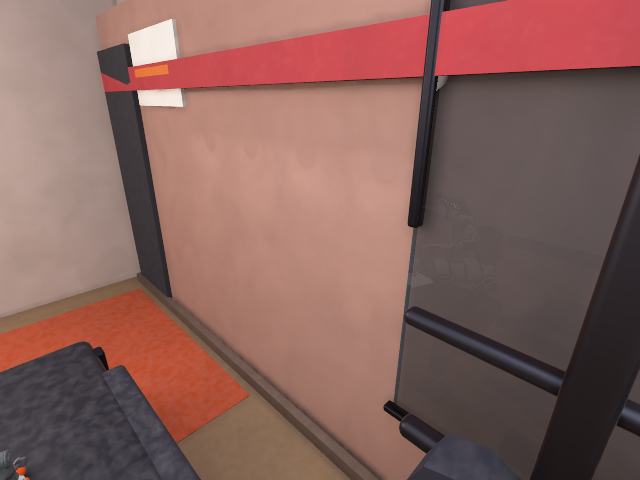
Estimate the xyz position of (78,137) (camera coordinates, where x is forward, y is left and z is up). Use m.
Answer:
(3.014, 2.094, 0.889)

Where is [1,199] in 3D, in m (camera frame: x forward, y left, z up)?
(2.766, 2.535, 0.322)

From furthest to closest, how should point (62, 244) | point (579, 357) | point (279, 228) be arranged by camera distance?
point (62, 244)
point (279, 228)
point (579, 357)

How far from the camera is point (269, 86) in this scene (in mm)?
1509

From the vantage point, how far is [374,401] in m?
1.55

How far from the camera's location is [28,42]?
2639 millimetres

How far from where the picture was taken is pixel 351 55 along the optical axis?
1.13 meters

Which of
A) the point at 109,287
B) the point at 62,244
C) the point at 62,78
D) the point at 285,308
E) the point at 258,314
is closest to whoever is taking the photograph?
the point at 285,308

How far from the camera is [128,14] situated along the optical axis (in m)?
2.32

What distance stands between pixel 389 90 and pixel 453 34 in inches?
9.88

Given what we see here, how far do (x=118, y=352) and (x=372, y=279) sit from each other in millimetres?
2170

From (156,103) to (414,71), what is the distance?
194.4 cm

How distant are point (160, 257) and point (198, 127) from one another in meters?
1.42

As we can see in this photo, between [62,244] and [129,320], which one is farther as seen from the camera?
[62,244]

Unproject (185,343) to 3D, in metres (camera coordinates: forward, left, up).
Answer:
(2.657, 1.028, -0.791)

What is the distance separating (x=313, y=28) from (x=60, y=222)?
2.98 m

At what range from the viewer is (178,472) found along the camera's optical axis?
4.039 ft

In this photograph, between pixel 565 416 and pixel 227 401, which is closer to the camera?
pixel 565 416

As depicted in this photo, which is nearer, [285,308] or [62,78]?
[285,308]

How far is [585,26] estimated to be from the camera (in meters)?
0.72

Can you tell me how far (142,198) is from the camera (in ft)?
9.65

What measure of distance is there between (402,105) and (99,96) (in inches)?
120.03

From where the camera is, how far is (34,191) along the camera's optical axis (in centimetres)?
289.9
